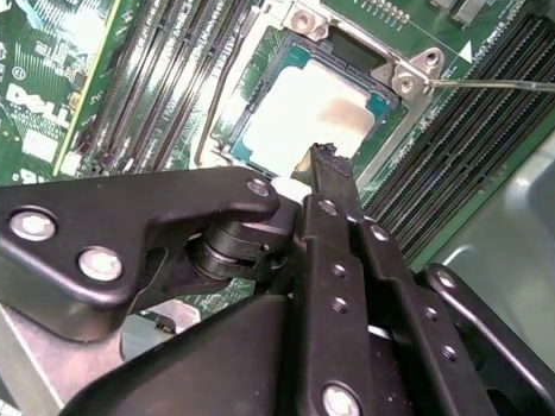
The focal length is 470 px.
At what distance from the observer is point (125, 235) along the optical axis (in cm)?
8.0

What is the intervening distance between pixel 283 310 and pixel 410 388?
1.05 inches

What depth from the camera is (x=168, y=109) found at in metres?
0.191

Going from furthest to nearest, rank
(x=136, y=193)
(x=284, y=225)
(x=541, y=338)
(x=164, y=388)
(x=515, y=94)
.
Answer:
(x=515, y=94)
(x=541, y=338)
(x=284, y=225)
(x=136, y=193)
(x=164, y=388)

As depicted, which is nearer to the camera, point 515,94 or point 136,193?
point 136,193

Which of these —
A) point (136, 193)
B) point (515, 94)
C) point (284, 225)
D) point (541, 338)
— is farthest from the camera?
point (515, 94)

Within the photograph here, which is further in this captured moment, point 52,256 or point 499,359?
point 499,359

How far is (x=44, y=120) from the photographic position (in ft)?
0.652

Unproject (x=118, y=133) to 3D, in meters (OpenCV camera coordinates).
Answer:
(-0.066, -0.031, 0.196)

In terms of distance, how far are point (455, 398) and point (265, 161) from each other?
137mm

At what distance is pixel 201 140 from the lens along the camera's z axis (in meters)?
0.197

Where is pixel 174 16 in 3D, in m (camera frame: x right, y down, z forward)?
(-0.038, -0.070, 0.172)

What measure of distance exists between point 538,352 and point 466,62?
110 mm

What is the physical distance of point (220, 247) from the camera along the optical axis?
112 millimetres

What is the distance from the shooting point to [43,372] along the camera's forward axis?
6.6 centimetres

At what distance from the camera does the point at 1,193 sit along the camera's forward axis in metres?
0.075

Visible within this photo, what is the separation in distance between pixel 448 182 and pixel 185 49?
12.3 centimetres

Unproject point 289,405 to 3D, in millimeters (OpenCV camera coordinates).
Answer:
(2, 27, 65)

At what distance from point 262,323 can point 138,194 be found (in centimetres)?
3.5

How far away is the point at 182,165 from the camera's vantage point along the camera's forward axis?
0.207 m

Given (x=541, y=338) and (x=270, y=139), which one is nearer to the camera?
(x=541, y=338)

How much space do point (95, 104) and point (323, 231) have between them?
0.114 m

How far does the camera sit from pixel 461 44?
177 millimetres
